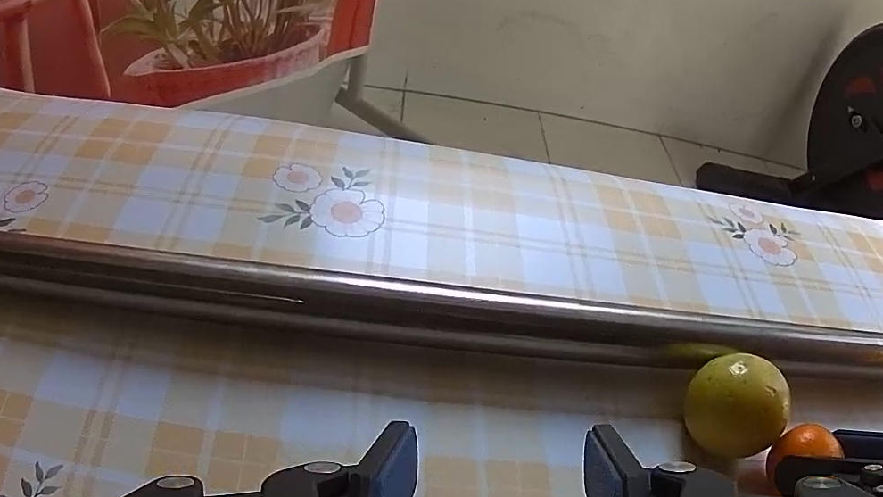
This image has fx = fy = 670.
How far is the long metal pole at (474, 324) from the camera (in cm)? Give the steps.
Actual span ≈ 2.5 cm
Edges: (472, 350), (479, 289)
Span in the image = sqrt((479 - 472)^2 + (350 - 289)^2) = 61 px
Depth = focal length * actual span / span in the image = 670 * 2.5 / 61 = 27.5 cm
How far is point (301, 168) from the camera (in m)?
0.352
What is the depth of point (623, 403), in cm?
28.5
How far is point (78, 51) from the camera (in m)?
0.665
